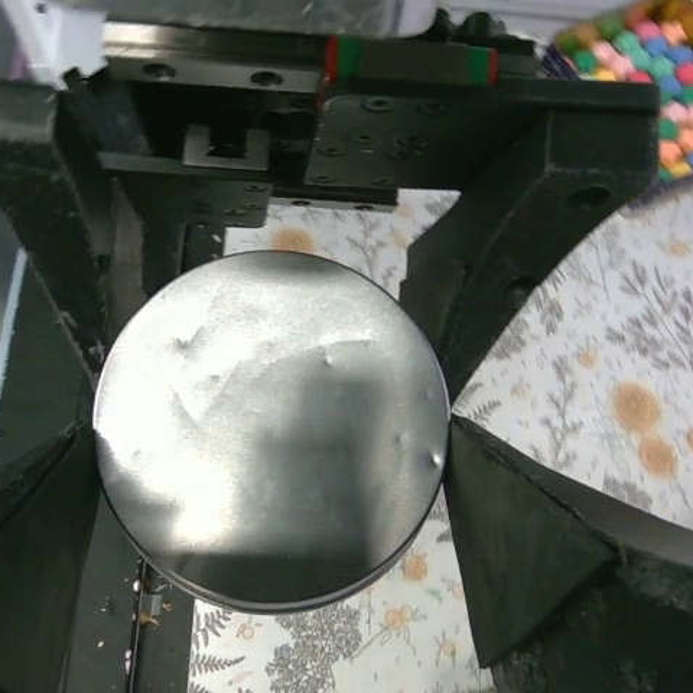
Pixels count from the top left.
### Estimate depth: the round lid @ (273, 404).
roughly 14.2 cm

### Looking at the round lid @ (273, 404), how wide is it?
roughly 8.0 cm

